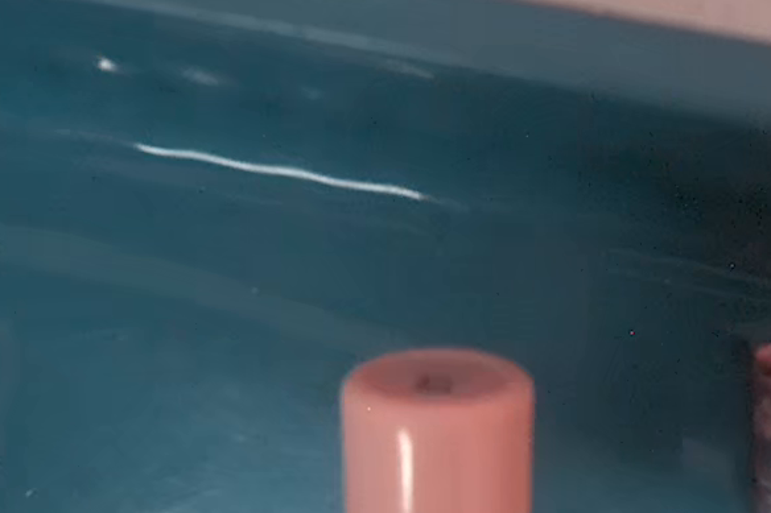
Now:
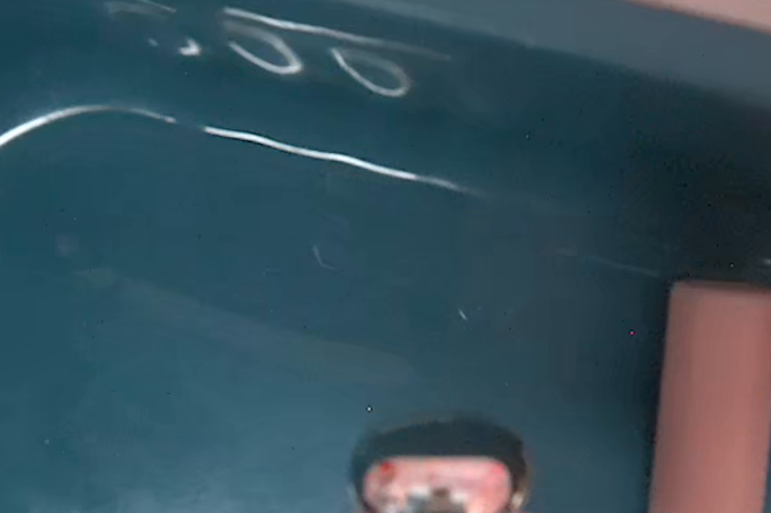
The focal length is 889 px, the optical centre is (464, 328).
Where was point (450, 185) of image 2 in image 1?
[210, 158]
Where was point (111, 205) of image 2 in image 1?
out of view
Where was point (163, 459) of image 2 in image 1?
out of view
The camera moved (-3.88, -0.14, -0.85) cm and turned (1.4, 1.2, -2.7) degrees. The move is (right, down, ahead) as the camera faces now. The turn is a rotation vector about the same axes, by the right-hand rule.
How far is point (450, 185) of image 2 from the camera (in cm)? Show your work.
In image 1: (210, 158)
Lens distortion: small, but non-square pixels can throw off triangulation
Depth ≈ 14.7 cm
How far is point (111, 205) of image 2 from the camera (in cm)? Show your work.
In image 1: out of view, so can't triangulate
Depth ≈ 15.1 cm
